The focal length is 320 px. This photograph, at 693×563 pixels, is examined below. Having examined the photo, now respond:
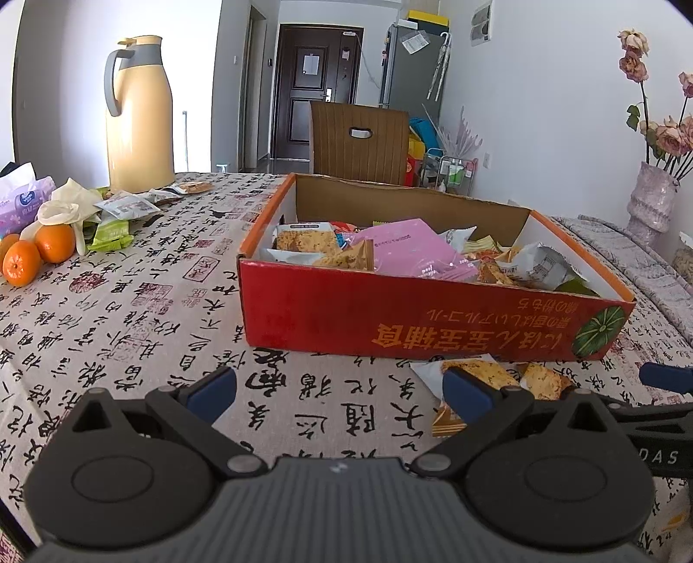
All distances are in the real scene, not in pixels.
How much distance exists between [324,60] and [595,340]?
15.762 ft

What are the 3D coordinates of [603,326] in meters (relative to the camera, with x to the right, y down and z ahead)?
(0.221, 0.031, 0.205)

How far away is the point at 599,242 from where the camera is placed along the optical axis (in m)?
0.531

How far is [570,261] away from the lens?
0.296 m

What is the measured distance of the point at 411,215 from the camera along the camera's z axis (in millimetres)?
393

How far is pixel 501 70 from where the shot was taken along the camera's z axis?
142.3 cm

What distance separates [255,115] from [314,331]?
13.095 ft

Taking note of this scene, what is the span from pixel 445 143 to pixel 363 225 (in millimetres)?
2205

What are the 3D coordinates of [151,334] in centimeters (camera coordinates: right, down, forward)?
(-14.2, 3.3, 21.3)

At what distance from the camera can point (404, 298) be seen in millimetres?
188

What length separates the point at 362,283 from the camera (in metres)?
0.183

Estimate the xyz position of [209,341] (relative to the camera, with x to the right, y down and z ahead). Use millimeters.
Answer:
(-94, 37, 217)

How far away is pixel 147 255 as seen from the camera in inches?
12.20

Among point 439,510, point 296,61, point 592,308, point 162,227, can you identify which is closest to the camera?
point 439,510

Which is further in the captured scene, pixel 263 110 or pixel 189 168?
pixel 263 110

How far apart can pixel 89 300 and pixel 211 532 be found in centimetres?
28.8

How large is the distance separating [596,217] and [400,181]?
0.759 m

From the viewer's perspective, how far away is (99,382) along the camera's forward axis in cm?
16.5

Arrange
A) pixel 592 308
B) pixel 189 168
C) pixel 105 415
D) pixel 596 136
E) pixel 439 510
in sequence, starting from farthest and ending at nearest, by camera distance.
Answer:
pixel 189 168 > pixel 596 136 > pixel 592 308 > pixel 105 415 > pixel 439 510

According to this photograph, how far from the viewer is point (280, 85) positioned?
3894 millimetres

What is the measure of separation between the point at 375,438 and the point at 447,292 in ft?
0.308

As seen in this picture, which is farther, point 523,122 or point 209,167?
point 209,167

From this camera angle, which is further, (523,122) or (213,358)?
(523,122)
